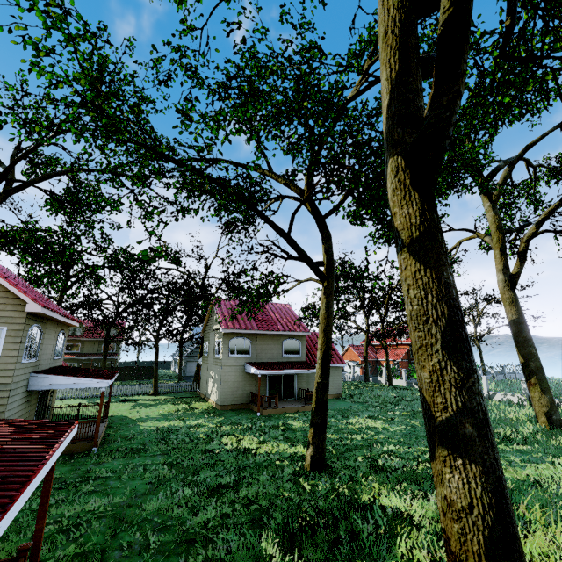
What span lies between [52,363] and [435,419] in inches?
752

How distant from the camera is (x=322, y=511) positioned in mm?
8398

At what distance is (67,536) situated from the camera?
23.6ft

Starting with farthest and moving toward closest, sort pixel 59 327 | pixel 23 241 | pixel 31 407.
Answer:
pixel 23 241 > pixel 59 327 > pixel 31 407

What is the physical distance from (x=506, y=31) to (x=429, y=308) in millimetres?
6299

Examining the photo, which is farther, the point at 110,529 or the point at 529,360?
the point at 529,360

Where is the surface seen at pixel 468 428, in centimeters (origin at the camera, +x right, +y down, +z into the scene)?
(248, 196, 372)

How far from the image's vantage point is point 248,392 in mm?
23469

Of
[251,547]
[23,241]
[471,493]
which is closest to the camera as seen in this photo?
[471,493]

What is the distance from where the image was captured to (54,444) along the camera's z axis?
4.44 metres

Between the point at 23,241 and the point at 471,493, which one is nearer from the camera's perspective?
the point at 471,493

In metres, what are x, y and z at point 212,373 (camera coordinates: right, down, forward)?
(-6.11, 8.32, 25.23)

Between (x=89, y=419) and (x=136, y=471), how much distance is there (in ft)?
36.3

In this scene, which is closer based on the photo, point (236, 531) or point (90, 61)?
point (236, 531)

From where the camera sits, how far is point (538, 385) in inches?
681

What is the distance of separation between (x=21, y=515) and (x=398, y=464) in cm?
1297

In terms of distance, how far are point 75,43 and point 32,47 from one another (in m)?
1.45

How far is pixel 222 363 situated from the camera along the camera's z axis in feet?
75.6

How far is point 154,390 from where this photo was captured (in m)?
29.0

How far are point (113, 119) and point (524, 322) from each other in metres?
24.7

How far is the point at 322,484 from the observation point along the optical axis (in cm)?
996

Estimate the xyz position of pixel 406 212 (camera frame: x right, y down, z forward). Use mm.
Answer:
(2009, -1093, 4512)

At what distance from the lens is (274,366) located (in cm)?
2295
